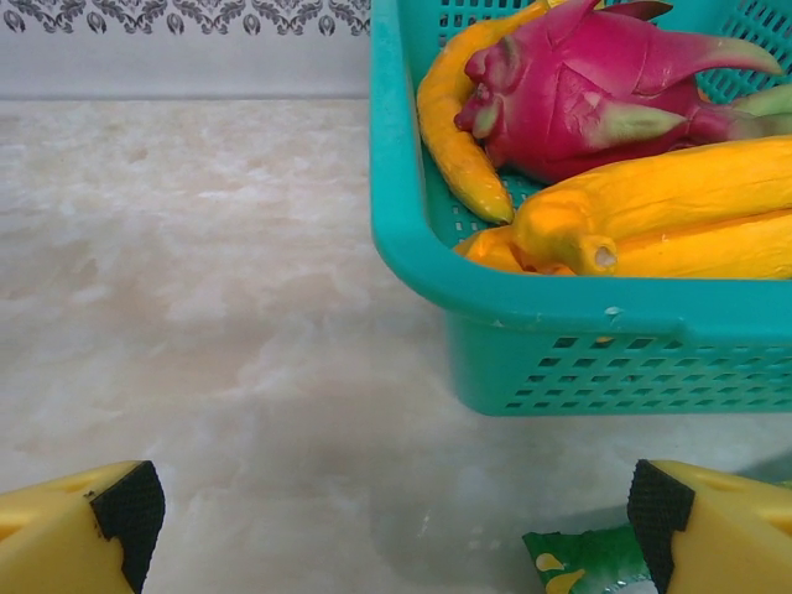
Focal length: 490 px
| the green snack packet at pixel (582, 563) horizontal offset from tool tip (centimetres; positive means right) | 6 |
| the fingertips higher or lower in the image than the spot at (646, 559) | higher |
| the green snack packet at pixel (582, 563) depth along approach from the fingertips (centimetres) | 3 |
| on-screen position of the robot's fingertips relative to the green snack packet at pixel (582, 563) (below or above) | above |
